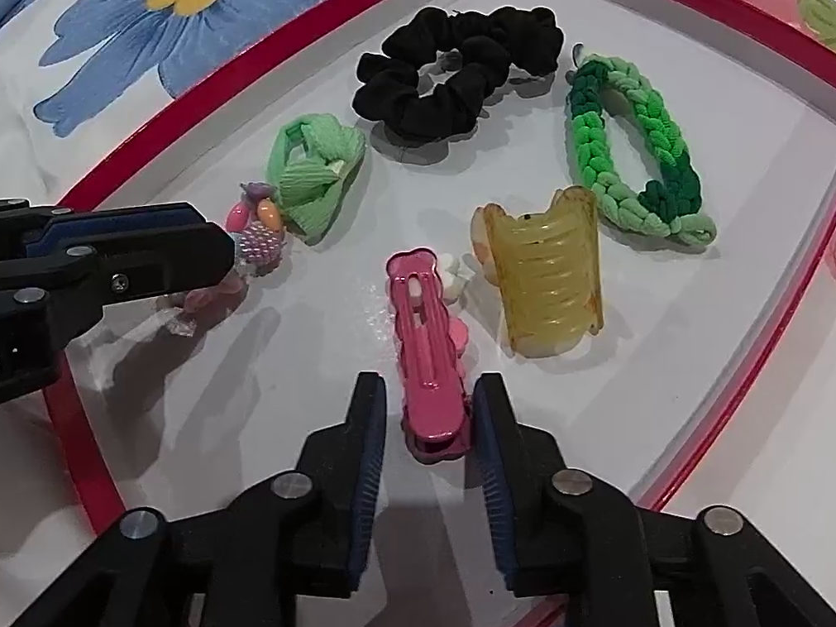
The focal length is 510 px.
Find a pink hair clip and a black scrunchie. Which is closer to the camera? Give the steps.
Pink hair clip: pixel (432, 340), depth ≈ 12.8 cm
Black scrunchie: pixel (505, 38), depth ≈ 17.9 cm
Depths: 12.8 < 17.9
Closer to the camera: pink hair clip
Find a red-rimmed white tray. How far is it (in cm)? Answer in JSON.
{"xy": [170, 422], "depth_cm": 14.2}
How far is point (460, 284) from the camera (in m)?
0.146
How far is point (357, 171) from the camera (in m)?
0.180
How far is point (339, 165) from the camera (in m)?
0.170
